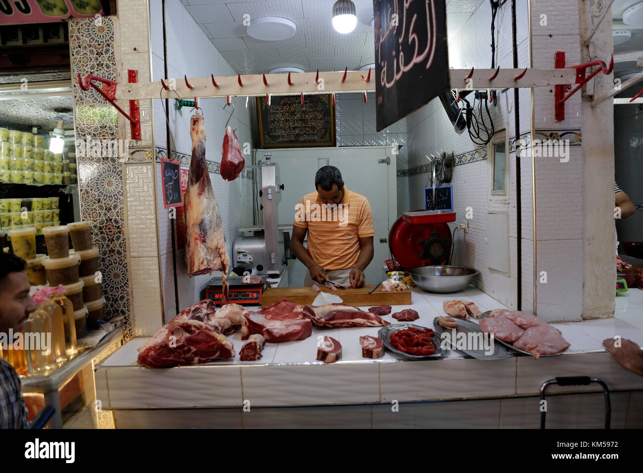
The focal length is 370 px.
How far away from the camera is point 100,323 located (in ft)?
9.01

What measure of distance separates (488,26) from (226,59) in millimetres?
3290

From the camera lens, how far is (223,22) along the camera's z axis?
13.0ft

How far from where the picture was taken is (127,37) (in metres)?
2.79

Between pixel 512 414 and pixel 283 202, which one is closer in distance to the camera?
pixel 512 414

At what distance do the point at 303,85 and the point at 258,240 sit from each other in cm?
254

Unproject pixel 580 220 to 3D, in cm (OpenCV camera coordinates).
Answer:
(197, -12, 284)

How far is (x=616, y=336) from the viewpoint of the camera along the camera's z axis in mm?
2582

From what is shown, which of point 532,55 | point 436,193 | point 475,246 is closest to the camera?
point 532,55

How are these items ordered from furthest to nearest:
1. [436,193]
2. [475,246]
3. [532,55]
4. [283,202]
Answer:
1. [283,202]
2. [436,193]
3. [475,246]
4. [532,55]

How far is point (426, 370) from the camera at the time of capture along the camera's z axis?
7.86 feet

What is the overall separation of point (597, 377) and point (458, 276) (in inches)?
51.2

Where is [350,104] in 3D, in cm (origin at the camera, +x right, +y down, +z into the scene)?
(54, -247, 700)

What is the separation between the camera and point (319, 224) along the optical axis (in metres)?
3.95

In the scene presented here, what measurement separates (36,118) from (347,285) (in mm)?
4017

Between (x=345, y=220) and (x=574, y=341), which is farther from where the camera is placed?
(x=345, y=220)

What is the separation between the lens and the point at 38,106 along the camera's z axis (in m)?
3.87

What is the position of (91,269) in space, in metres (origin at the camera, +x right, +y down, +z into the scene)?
(-1.67, 0.24, 2.70)

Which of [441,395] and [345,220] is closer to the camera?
[441,395]

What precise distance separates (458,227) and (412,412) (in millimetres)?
2361

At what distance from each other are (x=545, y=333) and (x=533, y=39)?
6.98 ft

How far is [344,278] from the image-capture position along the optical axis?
12.8 ft

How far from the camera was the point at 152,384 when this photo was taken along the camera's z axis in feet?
7.96
